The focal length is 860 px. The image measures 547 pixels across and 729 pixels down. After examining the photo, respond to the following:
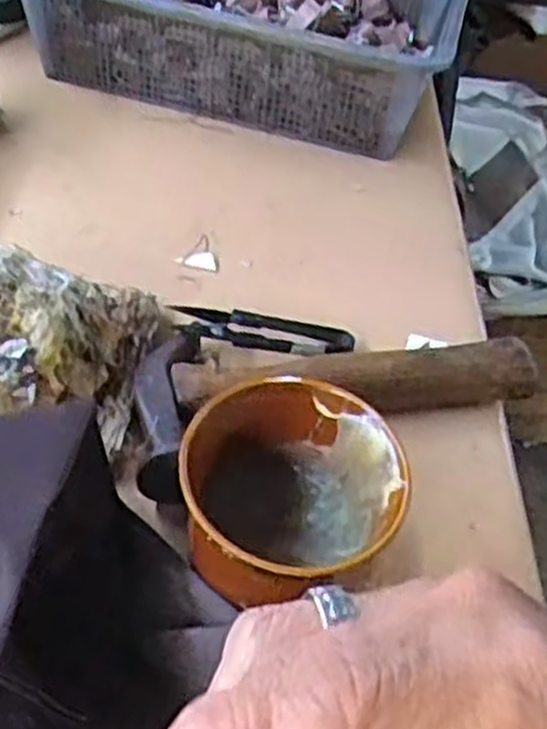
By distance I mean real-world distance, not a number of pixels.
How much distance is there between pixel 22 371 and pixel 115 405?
0.048m

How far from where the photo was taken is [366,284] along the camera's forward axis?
505 millimetres

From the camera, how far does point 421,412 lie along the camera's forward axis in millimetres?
434

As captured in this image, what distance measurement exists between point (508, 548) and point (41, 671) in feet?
0.675

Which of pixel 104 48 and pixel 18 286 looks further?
pixel 104 48

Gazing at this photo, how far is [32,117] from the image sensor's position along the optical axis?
57.9 centimetres

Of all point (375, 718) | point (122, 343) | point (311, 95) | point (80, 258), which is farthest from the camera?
point (311, 95)

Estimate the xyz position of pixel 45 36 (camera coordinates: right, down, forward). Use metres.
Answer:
(-0.160, -0.230, 0.586)

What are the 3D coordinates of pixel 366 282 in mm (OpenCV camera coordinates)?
(54, -49, 507)

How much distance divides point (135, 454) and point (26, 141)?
0.872 ft

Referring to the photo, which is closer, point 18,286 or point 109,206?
point 18,286

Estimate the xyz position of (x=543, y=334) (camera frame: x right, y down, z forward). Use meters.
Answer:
(0.368, -0.042, 1.192)

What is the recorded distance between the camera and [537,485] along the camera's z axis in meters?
1.410

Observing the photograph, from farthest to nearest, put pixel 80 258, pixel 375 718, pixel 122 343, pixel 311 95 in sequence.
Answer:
pixel 311 95 > pixel 80 258 > pixel 122 343 > pixel 375 718

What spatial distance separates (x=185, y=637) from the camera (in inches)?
13.17

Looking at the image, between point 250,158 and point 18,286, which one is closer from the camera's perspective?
point 18,286

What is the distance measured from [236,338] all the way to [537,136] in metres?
1.006

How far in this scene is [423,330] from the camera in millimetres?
484

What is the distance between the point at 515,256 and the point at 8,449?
0.958 m

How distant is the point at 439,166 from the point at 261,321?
0.750ft

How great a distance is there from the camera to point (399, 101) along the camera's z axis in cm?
54.8

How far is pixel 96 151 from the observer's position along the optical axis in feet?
1.869

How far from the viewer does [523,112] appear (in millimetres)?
1306
